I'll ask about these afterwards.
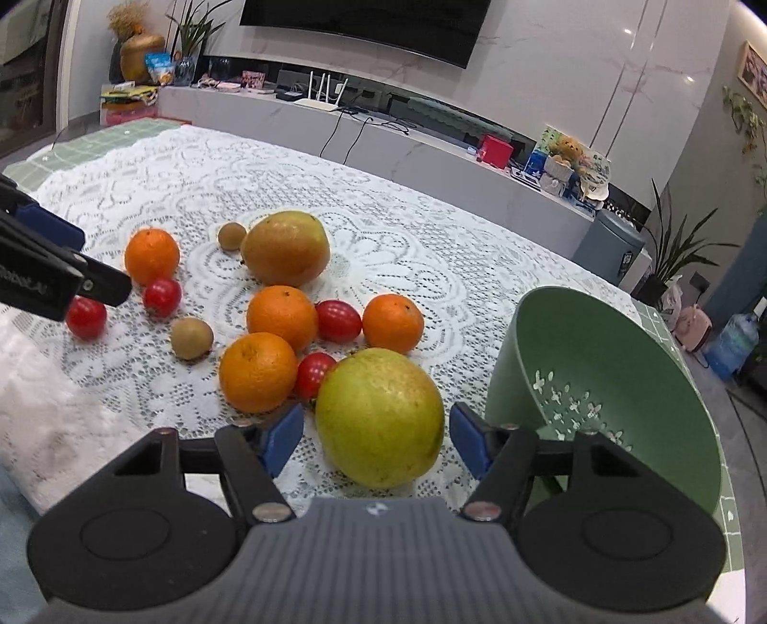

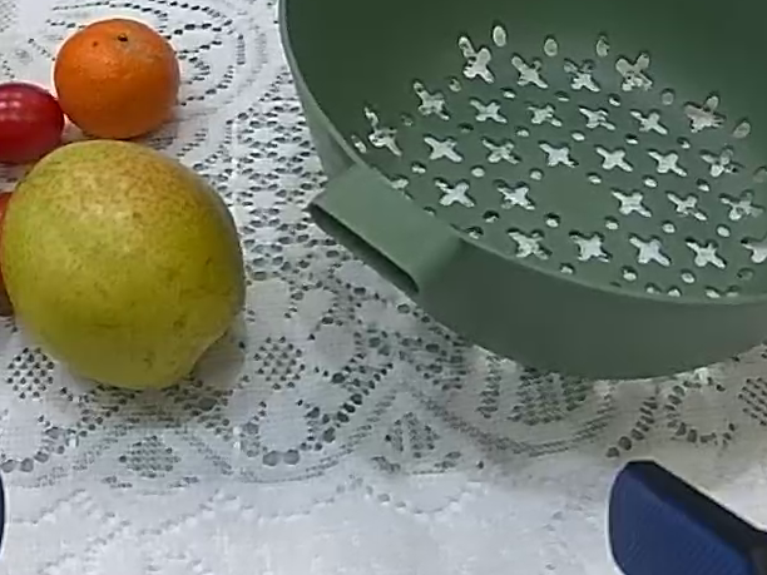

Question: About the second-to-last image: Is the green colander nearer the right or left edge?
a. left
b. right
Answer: b

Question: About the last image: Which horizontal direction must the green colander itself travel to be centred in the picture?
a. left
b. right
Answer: a

